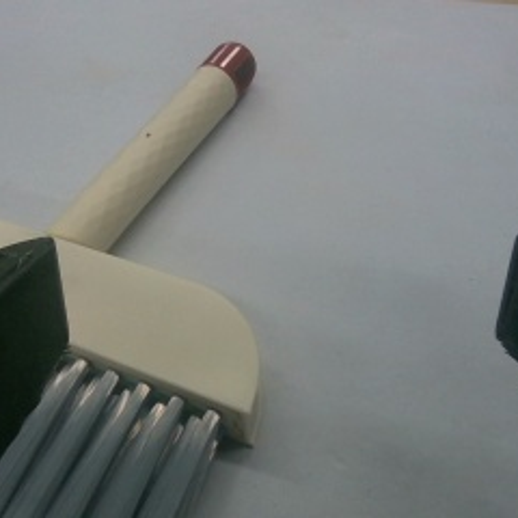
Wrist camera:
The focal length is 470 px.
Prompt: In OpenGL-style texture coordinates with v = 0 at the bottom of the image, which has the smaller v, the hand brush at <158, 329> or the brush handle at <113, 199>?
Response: the hand brush

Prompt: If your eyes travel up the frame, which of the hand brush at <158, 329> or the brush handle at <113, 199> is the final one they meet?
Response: the brush handle

